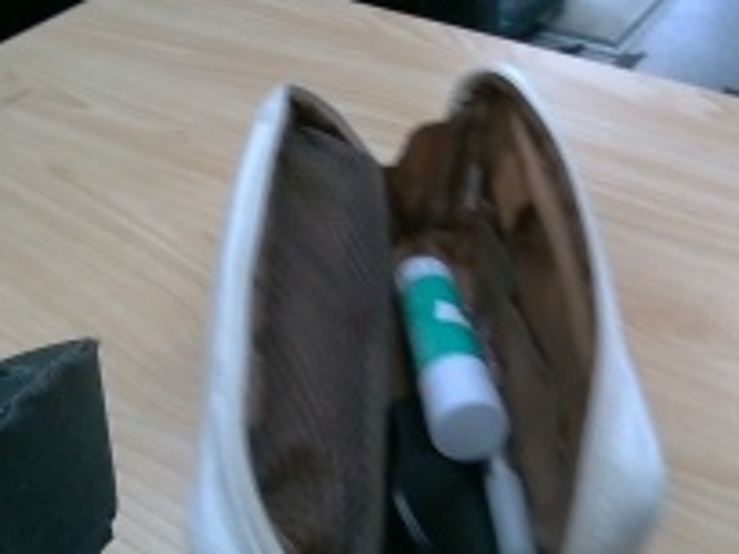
between the spot at pixel [38, 334] and the spot at pixel [374, 284] which is further from camera Looks like the spot at pixel [38, 334].
What's the camera's distance to the spot at pixel [447, 200]? Somewhere near 329 mm.
From the camera's point of view, which is nearer: the spot at pixel [574, 179] or the spot at pixel [284, 179]? The spot at pixel [574, 179] is closer to the camera.
Now determine: the spot at pixel [85, 121] or the spot at pixel [128, 410], which is farther from the camera? Looks like the spot at pixel [85, 121].
So how far is the spot at pixel [574, 179] from the spot at pixel [38, 334]? ~249 mm
